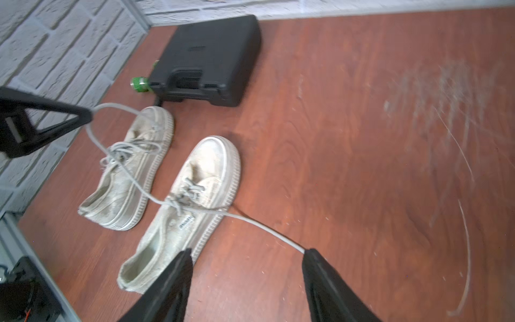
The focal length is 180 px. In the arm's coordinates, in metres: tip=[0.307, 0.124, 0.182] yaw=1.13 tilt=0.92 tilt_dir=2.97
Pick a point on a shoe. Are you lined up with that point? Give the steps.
Shoe: pixel (204, 187)
Going straight down, the gripper lands at: (290, 250)
Error right in the picture ≈ -0.118 m
Error up in the picture ≈ 0.081 m
Picture right, in the arm's axes = (cos(yaw), sin(yaw)) = (cos(1.13), sin(1.13)) = (0.427, 0.904)
Picture up, in the arm's axes = (-sin(yaw), cos(yaw)) = (-0.904, 0.427)
Move = error right * picture right + error up * picture up = -0.118 * (0.427, 0.904) + 0.081 * (-0.904, 0.427) = (-0.124, -0.072) m
New position = tip + move = (0.307, 0.124) + (-0.124, -0.072) = (0.183, 0.052) m
Distance to move = sqrt((-0.124)^2 + (-0.072)^2) = 0.143 m
Lined up (within 0.02 m)? 0.143 >= 0.02, so no
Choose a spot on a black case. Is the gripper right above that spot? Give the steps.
Black case: pixel (204, 66)
Going straight down, the gripper lands at: (290, 250)
Error right in the picture ≈ -0.134 m
Error up in the picture ≈ 0.303 m
Picture right, in the arm's axes = (cos(yaw), sin(yaw)) = (cos(1.13), sin(1.13)) = (0.427, 0.904)
Picture up, in the arm's axes = (-sin(yaw), cos(yaw)) = (-0.904, 0.427)
Move = error right * picture right + error up * picture up = -0.134 * (0.427, 0.904) + 0.303 * (-0.904, 0.427) = (-0.331, 0.008) m
New position = tip + move = (0.307, 0.124) + (-0.331, 0.008) = (-0.024, 0.132) m
Distance to move = sqrt((-0.331)^2 + 0.008^2) = 0.331 m
Lined up (within 0.02 m)? 0.331 >= 0.02, so no
